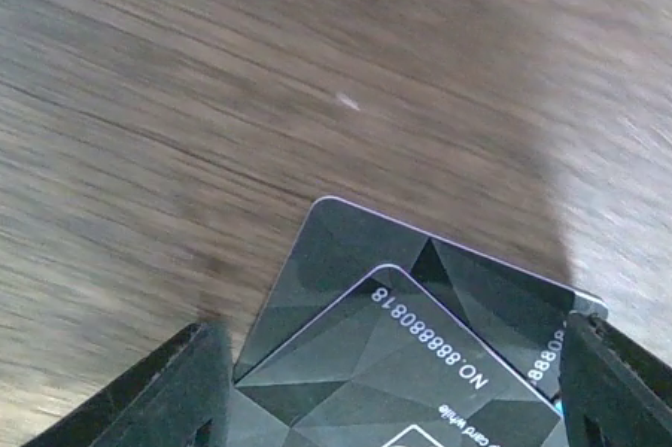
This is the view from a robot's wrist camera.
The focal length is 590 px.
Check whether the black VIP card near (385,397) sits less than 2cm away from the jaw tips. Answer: Yes.
